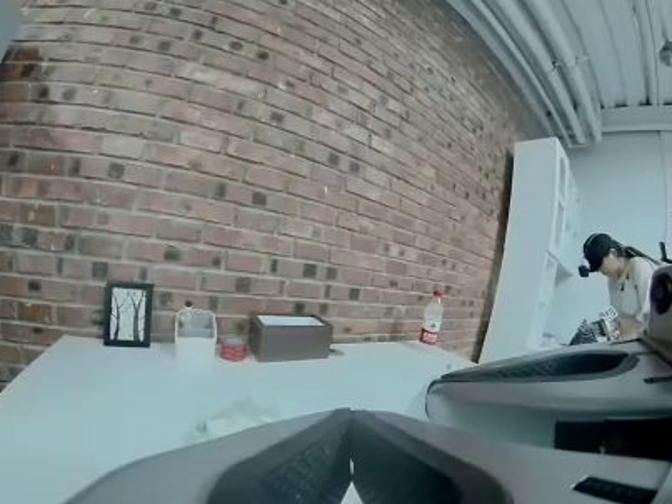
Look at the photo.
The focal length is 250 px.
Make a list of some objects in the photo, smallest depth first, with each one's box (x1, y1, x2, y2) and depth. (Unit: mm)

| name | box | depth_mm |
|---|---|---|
| black picture frame | [102, 282, 153, 347] | 479 |
| clear bottle | [177, 300, 195, 334] | 515 |
| red jar | [220, 337, 248, 362] | 556 |
| white container | [175, 305, 217, 367] | 558 |
| brown tissue box | [248, 314, 333, 362] | 586 |
| clear bottle | [419, 290, 444, 345] | 858 |
| white shelf | [480, 139, 579, 362] | 1112 |

